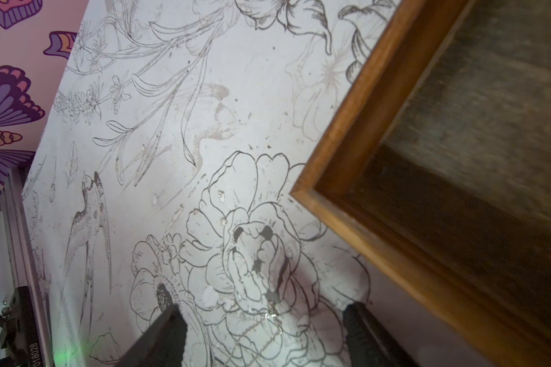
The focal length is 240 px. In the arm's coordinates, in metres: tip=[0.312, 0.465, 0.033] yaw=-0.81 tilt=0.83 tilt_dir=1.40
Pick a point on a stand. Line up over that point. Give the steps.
Stand: pixel (354, 120)
Where the gripper would land: (290, 303)
Offset right in the picture ~ 0.041 m
Offset up in the picture ~ 0.062 m
Picture right, in the arm's axes = (cos(yaw), sin(yaw)) = (cos(-0.81), sin(-0.81)) = (0.689, -0.724)
Picture up, in the arm's axes = (-sin(yaw), cos(yaw)) = (0.724, 0.689)
Move = offset right * picture right + offset up * picture up = 0.041 * (0.689, -0.724) + 0.062 * (0.724, 0.689) = (0.073, 0.013) m
New position = tip + move = (0.312, 0.465) + (0.073, 0.013) = (0.385, 0.478) m
Length of the move = sqrt(0.073**2 + 0.013**2) = 0.074 m
Lined up already (within 0.02 m)? 0.074 >= 0.02, so no
